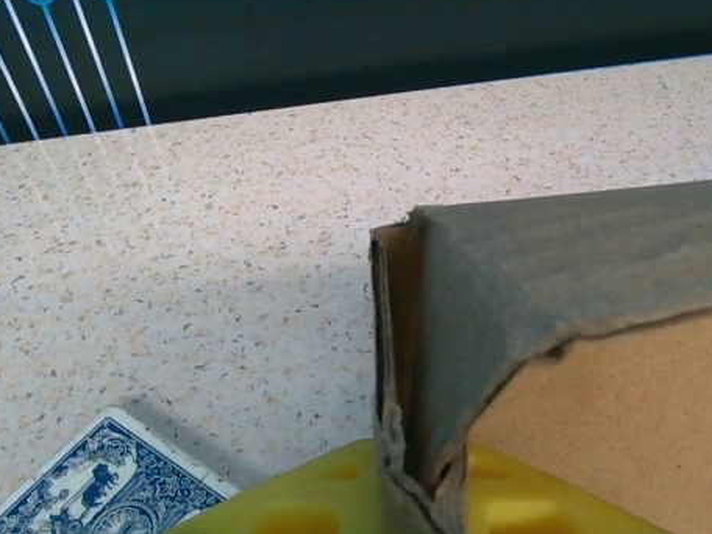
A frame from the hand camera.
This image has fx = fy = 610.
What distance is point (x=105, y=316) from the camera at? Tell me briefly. The distance from the camera to point (x=105, y=316) is 30.0 centimeters.
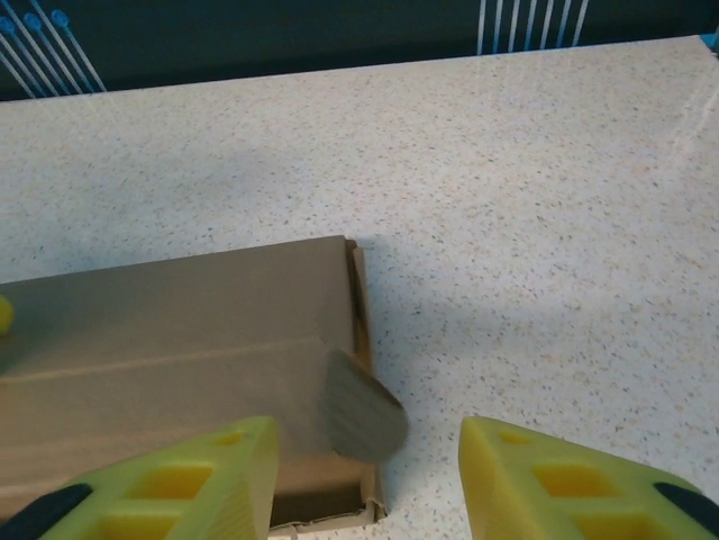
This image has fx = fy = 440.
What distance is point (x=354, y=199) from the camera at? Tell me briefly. The distance from the camera to point (x=354, y=199) is 40.1 centimeters.
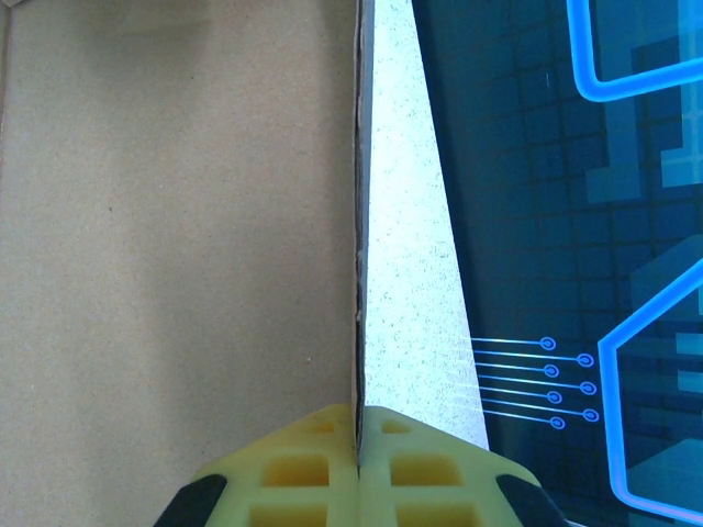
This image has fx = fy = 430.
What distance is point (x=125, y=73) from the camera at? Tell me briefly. The distance from the camera to point (x=125, y=73) is 16.2 centimeters.
